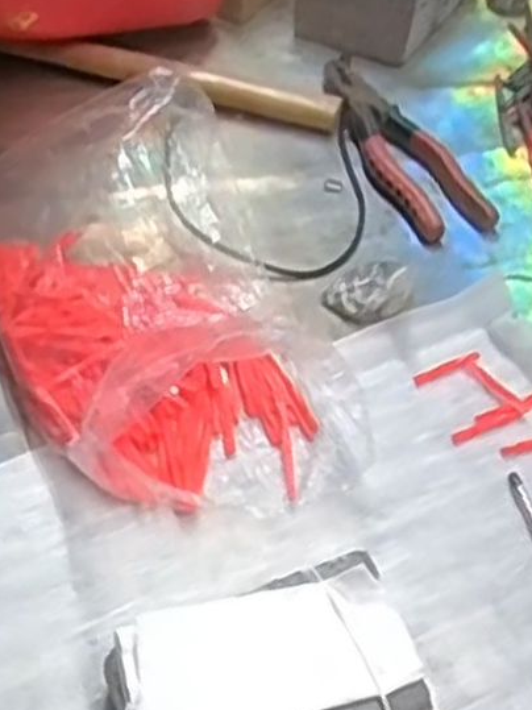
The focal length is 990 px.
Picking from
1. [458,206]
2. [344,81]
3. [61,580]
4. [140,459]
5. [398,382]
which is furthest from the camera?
[344,81]

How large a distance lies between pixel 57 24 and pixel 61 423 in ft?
1.159

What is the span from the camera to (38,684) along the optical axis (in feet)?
1.407

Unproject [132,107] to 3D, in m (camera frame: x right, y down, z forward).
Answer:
(-0.080, -0.146, 0.605)

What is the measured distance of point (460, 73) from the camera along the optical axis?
2.729 feet

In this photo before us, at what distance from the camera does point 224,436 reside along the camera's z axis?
0.533 metres

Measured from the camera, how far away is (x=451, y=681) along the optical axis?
446mm

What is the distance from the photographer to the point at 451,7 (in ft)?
2.867

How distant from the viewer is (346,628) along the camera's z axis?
0.412 metres

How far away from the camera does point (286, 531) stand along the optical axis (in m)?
0.494

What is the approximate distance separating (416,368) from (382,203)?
0.145 metres

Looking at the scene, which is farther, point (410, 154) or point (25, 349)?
point (410, 154)

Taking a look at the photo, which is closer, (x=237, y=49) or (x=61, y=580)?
(x=61, y=580)

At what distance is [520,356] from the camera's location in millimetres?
593

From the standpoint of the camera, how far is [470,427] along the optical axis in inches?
22.00

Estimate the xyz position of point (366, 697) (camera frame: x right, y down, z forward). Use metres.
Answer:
(0.041, 0.140, 0.397)

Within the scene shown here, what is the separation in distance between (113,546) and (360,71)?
0.460 metres

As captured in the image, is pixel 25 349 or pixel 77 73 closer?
pixel 25 349

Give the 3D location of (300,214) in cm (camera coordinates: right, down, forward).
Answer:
(2.3, -9.4, 69.2)

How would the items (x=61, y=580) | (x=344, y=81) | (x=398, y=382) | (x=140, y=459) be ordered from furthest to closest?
(x=344, y=81), (x=398, y=382), (x=140, y=459), (x=61, y=580)

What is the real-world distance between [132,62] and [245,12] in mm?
137

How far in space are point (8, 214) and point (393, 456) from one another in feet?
0.933
